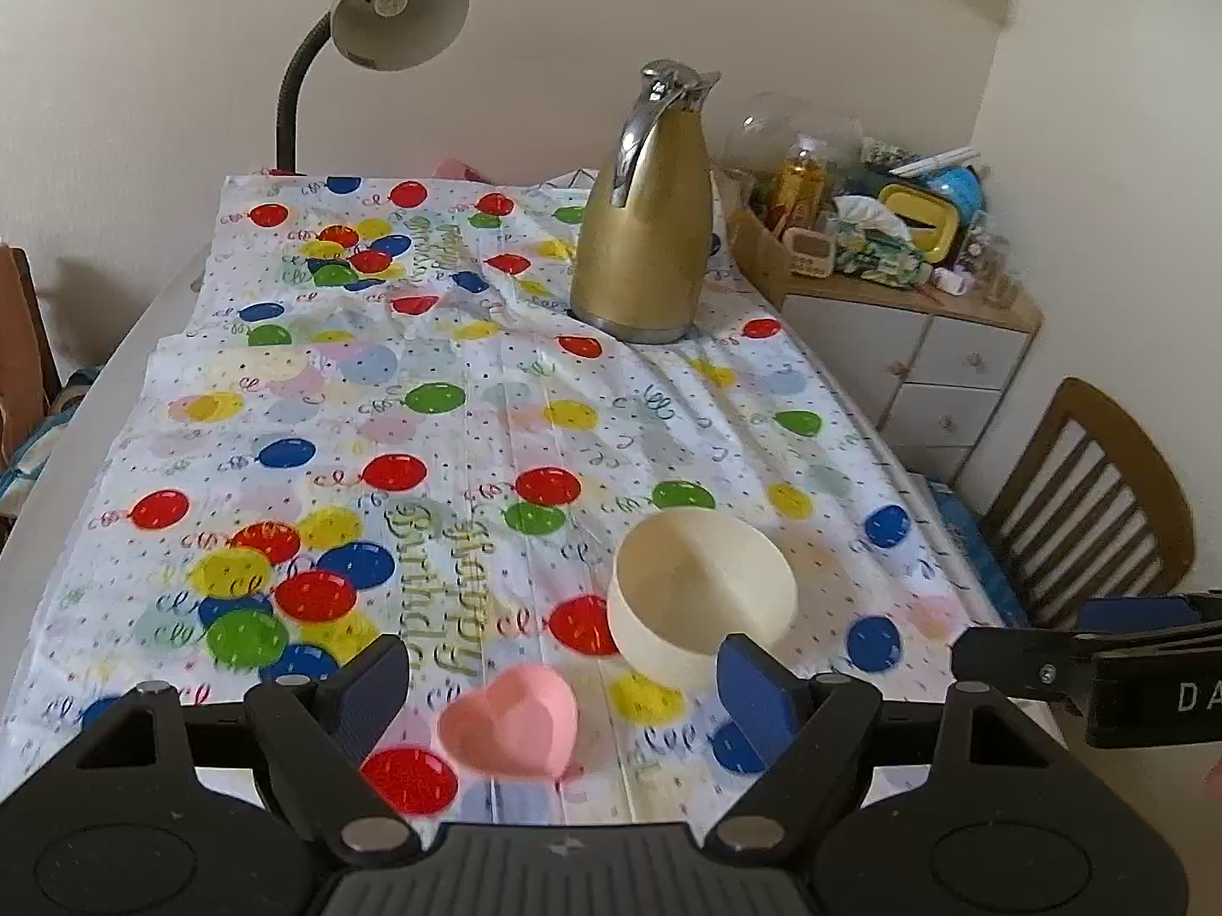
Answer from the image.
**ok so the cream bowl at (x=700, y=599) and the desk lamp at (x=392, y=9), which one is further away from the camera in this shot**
The farther one is the desk lamp.

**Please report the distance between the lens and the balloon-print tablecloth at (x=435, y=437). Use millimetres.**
I'd say 494 millimetres.

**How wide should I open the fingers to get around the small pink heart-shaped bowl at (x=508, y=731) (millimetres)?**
I'd put it at 72 millimetres.

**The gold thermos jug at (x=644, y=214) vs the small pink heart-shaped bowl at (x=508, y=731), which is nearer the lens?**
That's the small pink heart-shaped bowl.

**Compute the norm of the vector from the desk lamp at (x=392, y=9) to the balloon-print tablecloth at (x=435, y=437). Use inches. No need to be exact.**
Around 18 inches.

